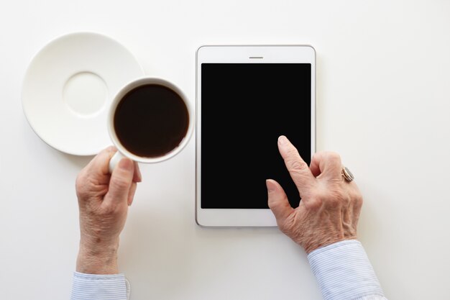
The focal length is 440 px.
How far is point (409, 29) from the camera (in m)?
0.535
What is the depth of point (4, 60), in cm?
52.7
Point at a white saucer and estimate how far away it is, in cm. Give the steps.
Position in the image: (75, 90)
Opposite edges: (49, 144), (103, 35)
Size in pixels = √((103 - 49)² + (144 - 35)²) = 122 px
True size ≈ 13.8 cm
Distance = focal length · true size / size in pixels = 440 · 13.8 / 122 = 49.8 cm
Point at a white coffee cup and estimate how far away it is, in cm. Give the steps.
Position in the image: (149, 121)
Opposite edges: (109, 171), (179, 88)
Size in pixels = √((179 - 109)² + (171 - 88)²) = 109 px
True size ≈ 10.4 cm
Distance = focal length · true size / size in pixels = 440 · 10.4 / 109 = 42.0 cm
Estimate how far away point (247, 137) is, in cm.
51.2
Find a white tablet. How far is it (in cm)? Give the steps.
Position in the image: (250, 127)
Opposite edges: (227, 225), (269, 45)
Size in pixels = √((269 - 227)² + (225 - 45)²) = 185 px
True size ≈ 21.3 cm
Distance = focal length · true size / size in pixels = 440 · 21.3 / 185 = 50.7 cm
